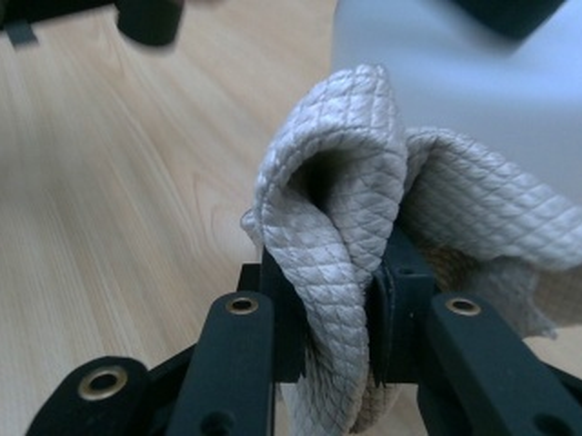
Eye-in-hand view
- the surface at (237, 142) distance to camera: 25.2 cm.
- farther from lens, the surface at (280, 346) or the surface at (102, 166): The surface at (102, 166).
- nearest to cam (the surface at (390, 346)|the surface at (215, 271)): The surface at (390, 346).
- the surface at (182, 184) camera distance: 22.8 cm.
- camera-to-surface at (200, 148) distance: 25.0 cm.
